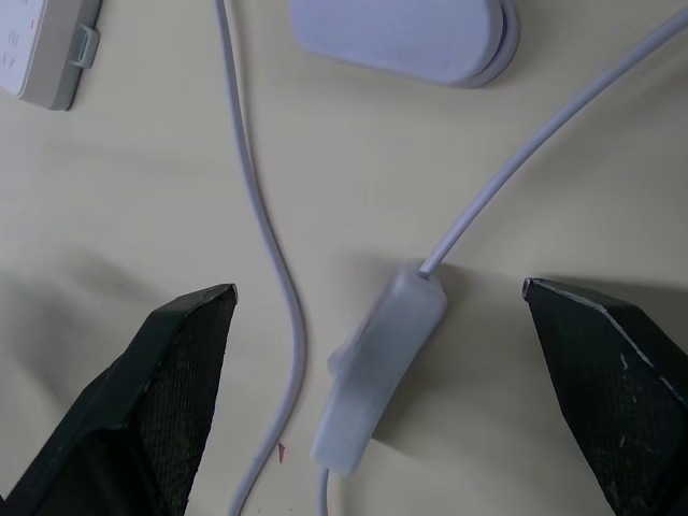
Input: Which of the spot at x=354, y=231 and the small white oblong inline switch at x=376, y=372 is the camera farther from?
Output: spot at x=354, y=231
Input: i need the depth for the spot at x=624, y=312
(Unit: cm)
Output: 7.1
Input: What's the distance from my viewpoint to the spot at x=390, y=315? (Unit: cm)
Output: 10.9
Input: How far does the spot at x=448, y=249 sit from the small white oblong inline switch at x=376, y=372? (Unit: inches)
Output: 1.5
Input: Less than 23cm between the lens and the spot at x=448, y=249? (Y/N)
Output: Y
